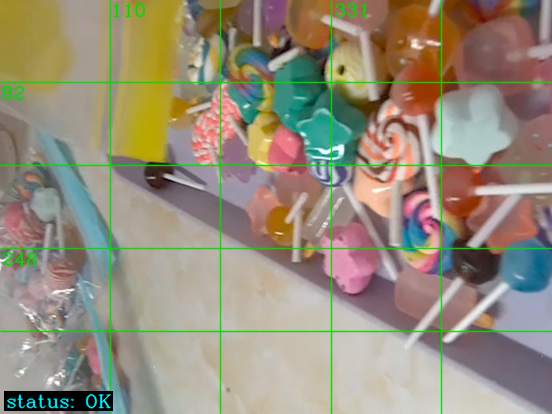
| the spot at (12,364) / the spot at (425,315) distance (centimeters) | 47 |
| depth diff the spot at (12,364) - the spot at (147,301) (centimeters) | 20 |
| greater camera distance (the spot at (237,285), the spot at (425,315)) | spot at (237,285) |
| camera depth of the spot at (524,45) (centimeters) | 16 |
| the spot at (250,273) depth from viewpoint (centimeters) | 28 |
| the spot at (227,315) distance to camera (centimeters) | 29 |
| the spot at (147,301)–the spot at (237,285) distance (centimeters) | 9 |
